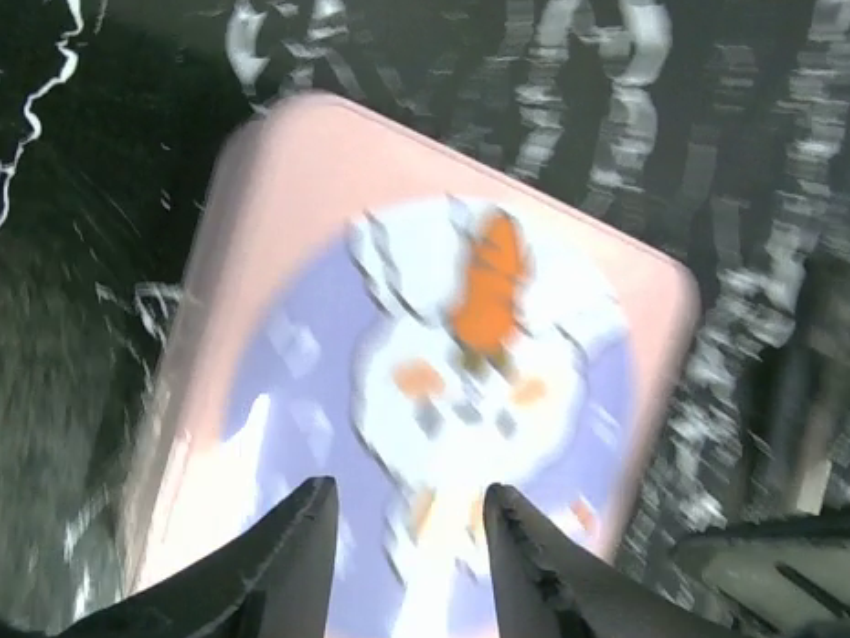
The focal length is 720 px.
[INFO] forward fingertip travel left to the pink compartment box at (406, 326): 8.8 centimeters
[INFO] the pink compartment box lateral offset from the fingertips: Left 0.3 centimeters
